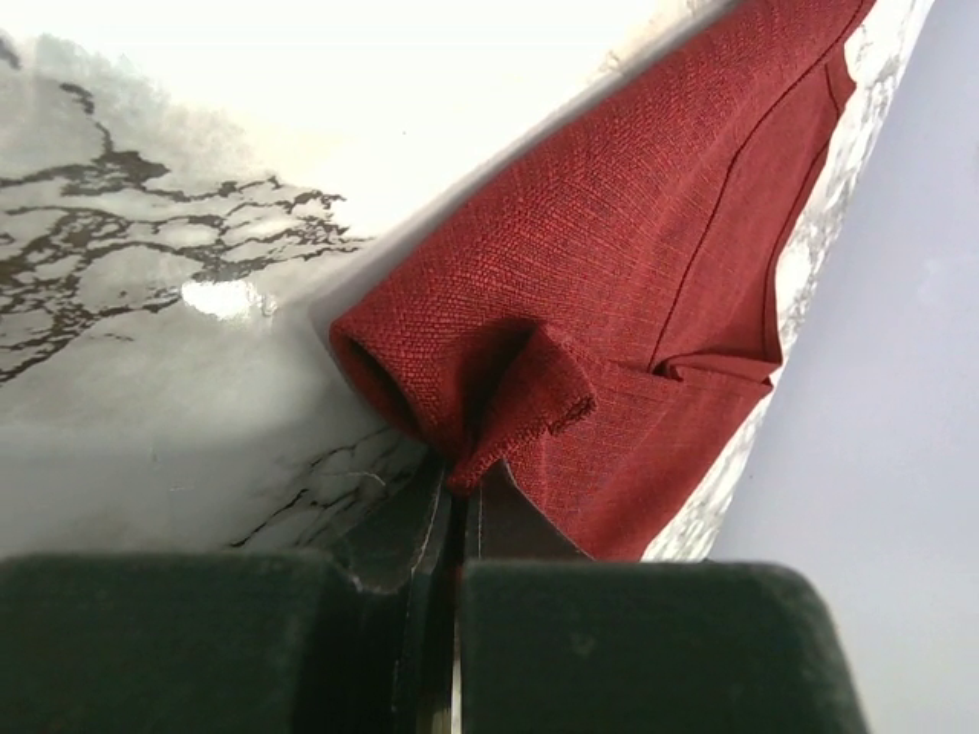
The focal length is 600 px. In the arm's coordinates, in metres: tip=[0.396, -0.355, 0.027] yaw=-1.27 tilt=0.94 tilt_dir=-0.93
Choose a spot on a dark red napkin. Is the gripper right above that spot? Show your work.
Dark red napkin: pixel (578, 332)
Where the gripper would land: (447, 439)
Offset right in the picture: about 0.050 m
Offset up in the picture: about 0.011 m
Picture right, in the arm's axes = (cos(yaw), sin(yaw)) = (cos(-1.27), sin(-1.27)) = (0.296, -0.955)
Picture up, in the arm's axes = (-sin(yaw), cos(yaw)) = (0.955, 0.296)
Move = offset right * picture right + offset up * picture up = 0.050 * (0.296, -0.955) + 0.011 * (0.955, 0.296) = (0.025, -0.044) m
Goal = tip + move = (0.396, -0.355) + (0.025, -0.044) = (0.421, -0.399) m
Length of the move = sqrt(0.025^2 + (-0.044)^2) = 0.051 m
Lined up (within 0.02 m)? 0.051 >= 0.02, so no
